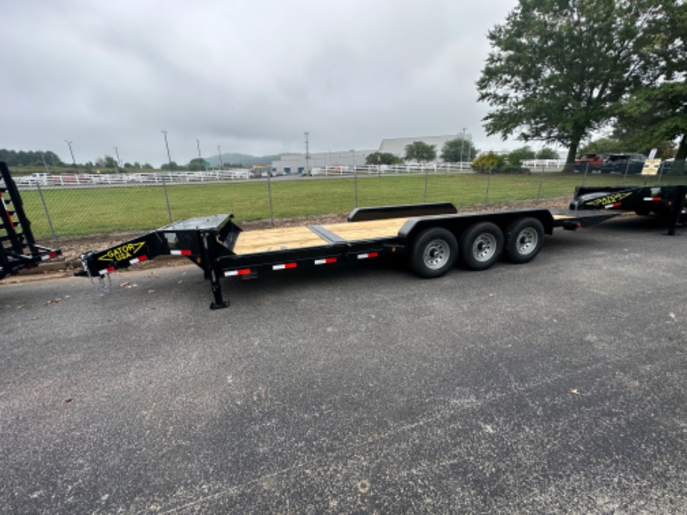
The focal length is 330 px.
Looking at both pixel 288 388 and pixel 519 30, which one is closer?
pixel 288 388

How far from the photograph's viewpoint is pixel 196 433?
7.53ft

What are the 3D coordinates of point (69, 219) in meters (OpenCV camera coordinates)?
(-8.89, -1.22, 10.75)

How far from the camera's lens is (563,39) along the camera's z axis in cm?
2614

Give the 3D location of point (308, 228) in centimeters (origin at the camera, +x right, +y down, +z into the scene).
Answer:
(-66, -55, 621)

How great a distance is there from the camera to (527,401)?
2504 mm

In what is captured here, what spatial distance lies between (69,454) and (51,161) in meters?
90.2

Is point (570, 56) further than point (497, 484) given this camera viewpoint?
Yes

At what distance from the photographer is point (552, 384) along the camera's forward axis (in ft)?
8.86

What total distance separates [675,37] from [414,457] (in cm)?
3359

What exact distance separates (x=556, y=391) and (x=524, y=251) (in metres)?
3.83

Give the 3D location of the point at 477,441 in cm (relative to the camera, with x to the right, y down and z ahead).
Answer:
(88, 120, 217)

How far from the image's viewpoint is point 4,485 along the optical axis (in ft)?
6.39

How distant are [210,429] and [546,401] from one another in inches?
97.2

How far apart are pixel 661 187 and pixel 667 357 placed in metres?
6.87

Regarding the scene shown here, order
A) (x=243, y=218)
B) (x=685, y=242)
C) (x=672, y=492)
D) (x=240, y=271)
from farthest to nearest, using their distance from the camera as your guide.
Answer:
1. (x=243, y=218)
2. (x=685, y=242)
3. (x=240, y=271)
4. (x=672, y=492)

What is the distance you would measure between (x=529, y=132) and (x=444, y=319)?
34.3m

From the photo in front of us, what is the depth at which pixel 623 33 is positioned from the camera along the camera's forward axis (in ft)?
77.3

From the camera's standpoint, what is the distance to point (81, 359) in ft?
10.6

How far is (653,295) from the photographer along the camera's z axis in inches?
173

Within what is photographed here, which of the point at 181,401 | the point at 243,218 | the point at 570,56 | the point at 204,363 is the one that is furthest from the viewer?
the point at 570,56

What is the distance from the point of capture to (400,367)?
2959mm

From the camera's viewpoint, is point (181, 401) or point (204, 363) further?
point (204, 363)
